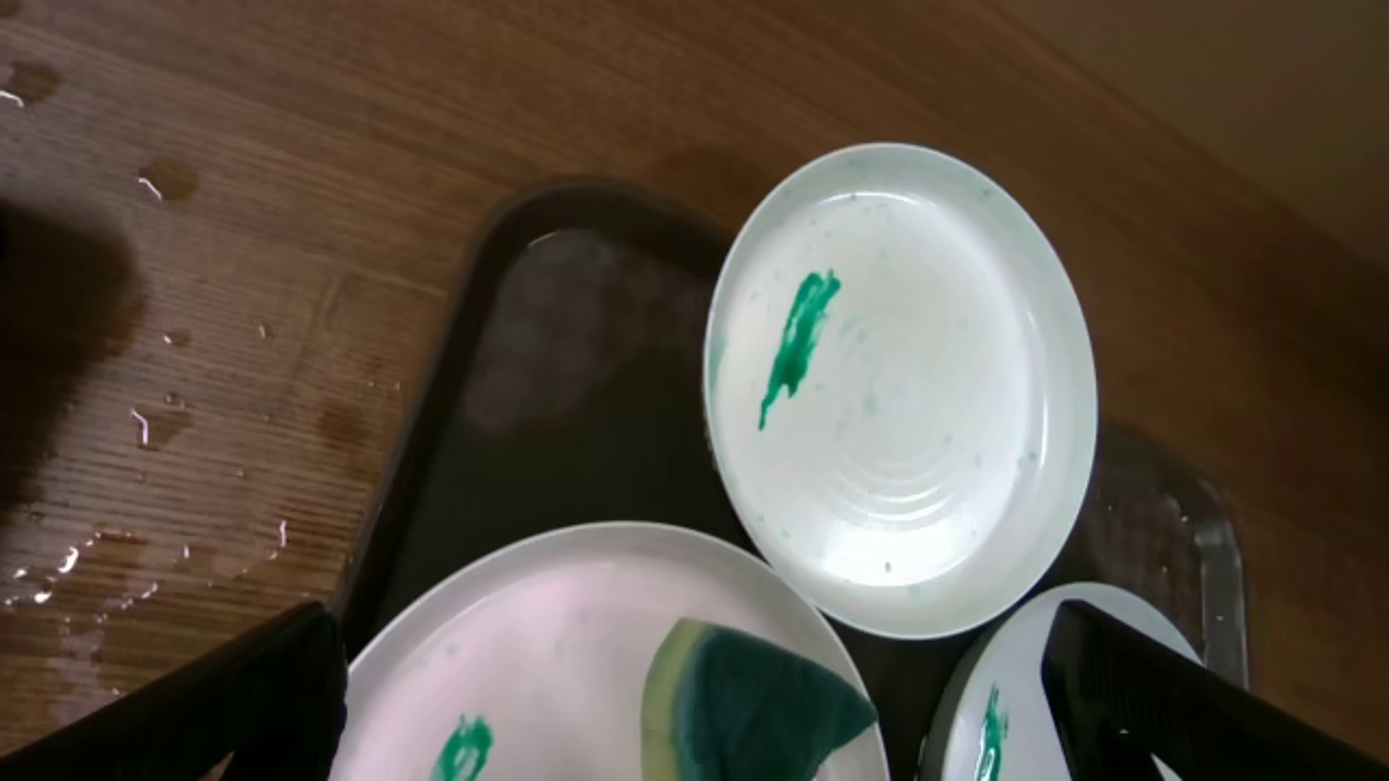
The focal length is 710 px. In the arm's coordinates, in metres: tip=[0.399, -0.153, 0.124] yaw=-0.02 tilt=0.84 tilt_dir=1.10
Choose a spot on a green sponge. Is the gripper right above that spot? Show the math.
Green sponge: at (749, 712)
Spot straight below the gripper: (497, 613)
Offset right in the picture ~ 0.071 m
Offset up in the picture ~ -0.029 m
Picture right, in the arm's axes = (cos(yaw), sin(yaw)) = (cos(-0.02), sin(-0.02)) = (1.000, -0.020)
Picture up, in the arm's axes = (-sin(yaw), cos(yaw)) = (0.020, 1.000)
Move = offset right * picture right + offset up * picture up = 0.071 * (1.000, -0.020) + (-0.029) * (0.020, 1.000) = (0.070, -0.030) m
Target = tip + move = (0.399, -0.153) + (0.070, -0.030) = (0.469, -0.183) m
Distance to move = sqrt(0.070**2 + (-0.030)**2) = 0.076 m
Lined up (within 0.02 m)? 0.076 >= 0.02, so no
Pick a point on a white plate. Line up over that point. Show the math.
White plate: at (903, 474)
Spot straight below the gripper: (497, 613)
Offset right in the picture ~ 0.158 m
Offset up in the picture ~ 0.053 m
Picture right, in the arm's axes = (cos(yaw), sin(yaw)) = (cos(-0.02), sin(-0.02)) = (1.000, -0.020)
Picture up, in the arm's axes = (-sin(yaw), cos(yaw)) = (0.020, 1.000)
Move = offset right * picture right + offset up * picture up = 0.158 * (1.000, -0.020) + 0.053 * (0.020, 1.000) = (0.159, 0.050) m
Target = tip + move = (0.399, -0.153) + (0.159, 0.050) = (0.558, -0.103) m
Distance to move = sqrt(0.159**2 + 0.050**2) = 0.167 m
Lined up to begin with (within 0.02 m)? 0.167 >= 0.02, so no
